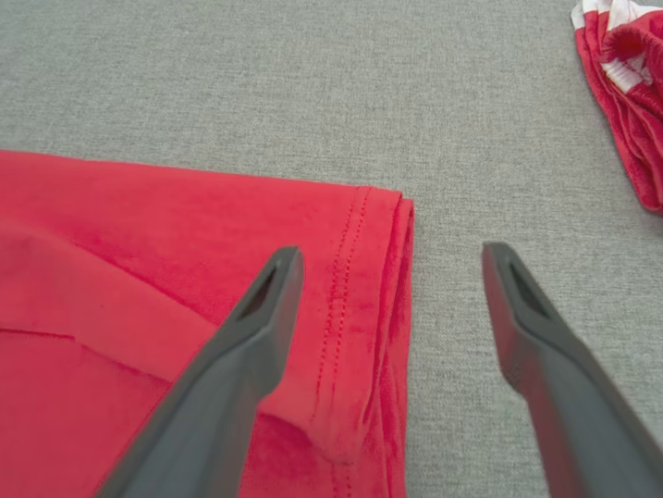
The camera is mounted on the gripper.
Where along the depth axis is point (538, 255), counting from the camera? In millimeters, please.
186
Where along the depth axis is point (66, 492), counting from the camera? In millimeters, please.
160
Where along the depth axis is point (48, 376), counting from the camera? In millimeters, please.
175
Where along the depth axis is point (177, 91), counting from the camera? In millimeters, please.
237
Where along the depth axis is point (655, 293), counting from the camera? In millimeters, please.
177
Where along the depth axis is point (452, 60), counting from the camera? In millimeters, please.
241
